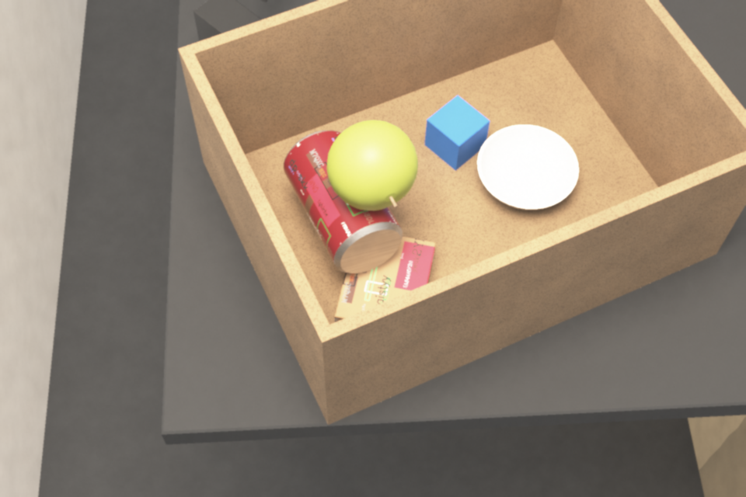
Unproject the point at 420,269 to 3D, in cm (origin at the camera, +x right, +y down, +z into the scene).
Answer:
(4.2, 1.9, 96.2)

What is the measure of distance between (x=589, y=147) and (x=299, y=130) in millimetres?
288

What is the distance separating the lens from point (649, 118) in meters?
1.01

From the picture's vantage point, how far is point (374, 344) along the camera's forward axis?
81.8 centimetres

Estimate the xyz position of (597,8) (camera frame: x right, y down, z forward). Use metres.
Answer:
(0.214, -0.229, 1.019)

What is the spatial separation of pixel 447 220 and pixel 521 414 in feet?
0.66

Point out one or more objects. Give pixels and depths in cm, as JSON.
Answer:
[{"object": "can", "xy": [334, 217], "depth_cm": 91.8}]

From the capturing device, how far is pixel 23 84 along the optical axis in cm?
172.3

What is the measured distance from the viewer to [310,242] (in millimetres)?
1005

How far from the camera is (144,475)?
172.0 centimetres

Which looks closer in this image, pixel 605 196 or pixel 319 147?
pixel 319 147

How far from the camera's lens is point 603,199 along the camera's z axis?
3.385 ft

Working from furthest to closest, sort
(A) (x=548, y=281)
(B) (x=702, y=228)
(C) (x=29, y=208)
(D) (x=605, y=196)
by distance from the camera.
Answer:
(C) (x=29, y=208) > (D) (x=605, y=196) > (B) (x=702, y=228) > (A) (x=548, y=281)

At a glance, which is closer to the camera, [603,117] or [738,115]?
[738,115]

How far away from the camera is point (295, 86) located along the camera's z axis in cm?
100.0

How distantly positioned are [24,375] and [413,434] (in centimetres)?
62.5

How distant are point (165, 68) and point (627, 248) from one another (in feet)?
4.70

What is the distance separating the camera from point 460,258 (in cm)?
99.8
